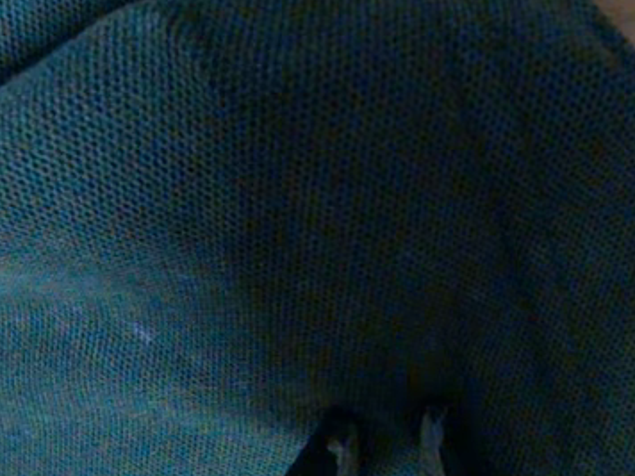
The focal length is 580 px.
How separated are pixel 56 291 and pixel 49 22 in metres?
0.040

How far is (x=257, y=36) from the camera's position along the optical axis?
75mm

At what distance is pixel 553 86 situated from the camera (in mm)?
70

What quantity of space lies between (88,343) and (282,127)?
0.050 meters

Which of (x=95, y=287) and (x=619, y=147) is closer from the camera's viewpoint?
(x=619, y=147)

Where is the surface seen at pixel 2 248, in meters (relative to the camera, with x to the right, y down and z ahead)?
(-0.044, 0.002, 0.089)

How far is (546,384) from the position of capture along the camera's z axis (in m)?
0.083

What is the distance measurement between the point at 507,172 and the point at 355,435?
46 mm

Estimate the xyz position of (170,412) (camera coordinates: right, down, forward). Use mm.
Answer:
(-24, 29, 99)

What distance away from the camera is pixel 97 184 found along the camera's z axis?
0.083m

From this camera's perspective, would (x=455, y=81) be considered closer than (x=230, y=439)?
Yes

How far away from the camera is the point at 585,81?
69 millimetres

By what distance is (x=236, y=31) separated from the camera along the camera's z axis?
2.97 inches

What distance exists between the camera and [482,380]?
8.5 centimetres

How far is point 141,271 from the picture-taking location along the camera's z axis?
0.288ft

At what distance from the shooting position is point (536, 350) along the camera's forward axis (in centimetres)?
8.2

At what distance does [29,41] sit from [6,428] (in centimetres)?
6.7

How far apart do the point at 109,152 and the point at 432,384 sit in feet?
0.187

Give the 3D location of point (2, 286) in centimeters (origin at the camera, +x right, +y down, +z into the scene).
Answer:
(-4.8, 0.7, 9.6)

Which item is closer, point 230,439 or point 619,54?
point 619,54

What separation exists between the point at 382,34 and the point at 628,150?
0.035 metres
